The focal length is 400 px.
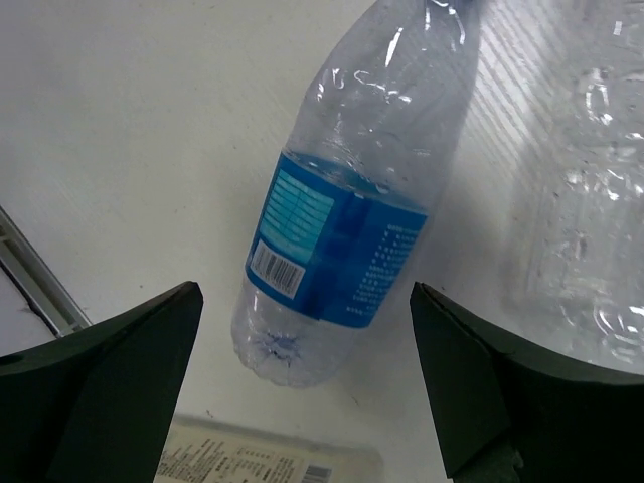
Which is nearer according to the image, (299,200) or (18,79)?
(299,200)

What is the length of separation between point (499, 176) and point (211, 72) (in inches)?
6.63

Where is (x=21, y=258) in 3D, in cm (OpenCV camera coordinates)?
(-24.9, 0.9, 32.2)

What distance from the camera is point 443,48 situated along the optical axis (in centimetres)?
18.7

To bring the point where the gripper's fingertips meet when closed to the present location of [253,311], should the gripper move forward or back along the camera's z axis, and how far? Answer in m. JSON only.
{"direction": "forward", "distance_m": 0.047}

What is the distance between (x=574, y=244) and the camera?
191 millimetres

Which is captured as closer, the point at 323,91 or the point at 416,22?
the point at 416,22

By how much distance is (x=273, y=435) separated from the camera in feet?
0.939

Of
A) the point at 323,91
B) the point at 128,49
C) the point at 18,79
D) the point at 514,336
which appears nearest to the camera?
the point at 514,336

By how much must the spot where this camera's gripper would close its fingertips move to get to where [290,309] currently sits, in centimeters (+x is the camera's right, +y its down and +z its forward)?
(-0.9, 1.3, 3.8)

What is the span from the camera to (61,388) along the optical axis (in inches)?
2.78

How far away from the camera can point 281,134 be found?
0.224 metres

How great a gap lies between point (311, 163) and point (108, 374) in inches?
4.91

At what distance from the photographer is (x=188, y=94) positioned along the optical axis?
0.235 metres

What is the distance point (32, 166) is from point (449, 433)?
329 millimetres

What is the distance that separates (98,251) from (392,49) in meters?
0.247

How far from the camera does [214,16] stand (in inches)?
8.54

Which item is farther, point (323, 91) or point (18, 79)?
point (18, 79)

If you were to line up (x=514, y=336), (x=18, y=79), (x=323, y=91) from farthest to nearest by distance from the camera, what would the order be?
(x=18, y=79) → (x=323, y=91) → (x=514, y=336)

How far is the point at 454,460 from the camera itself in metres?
0.104

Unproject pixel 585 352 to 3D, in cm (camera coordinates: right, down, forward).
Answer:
(13.8, 5.5, 20.4)

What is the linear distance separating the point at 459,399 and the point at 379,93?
0.510 feet

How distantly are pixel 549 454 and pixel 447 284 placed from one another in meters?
0.157

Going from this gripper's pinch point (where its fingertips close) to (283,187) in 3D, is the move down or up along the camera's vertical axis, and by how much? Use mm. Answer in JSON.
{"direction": "up", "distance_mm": 44}

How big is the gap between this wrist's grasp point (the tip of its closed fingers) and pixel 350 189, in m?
0.050

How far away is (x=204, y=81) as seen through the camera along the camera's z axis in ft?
0.751

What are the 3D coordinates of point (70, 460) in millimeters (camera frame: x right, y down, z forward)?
(-48, 41, 75)
